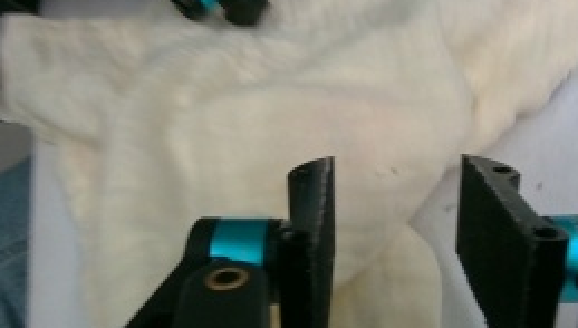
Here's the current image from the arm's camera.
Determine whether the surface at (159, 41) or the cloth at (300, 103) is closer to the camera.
The cloth at (300, 103) is closer.
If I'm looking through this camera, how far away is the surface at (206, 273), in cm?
Depth: 7.2 centimetres.
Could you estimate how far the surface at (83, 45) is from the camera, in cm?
Maybe 24.8 centimetres.
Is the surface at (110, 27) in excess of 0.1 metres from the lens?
Yes
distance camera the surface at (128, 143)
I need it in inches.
7.9 inches.
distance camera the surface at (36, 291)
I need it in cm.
About 19.1 centimetres from the camera.
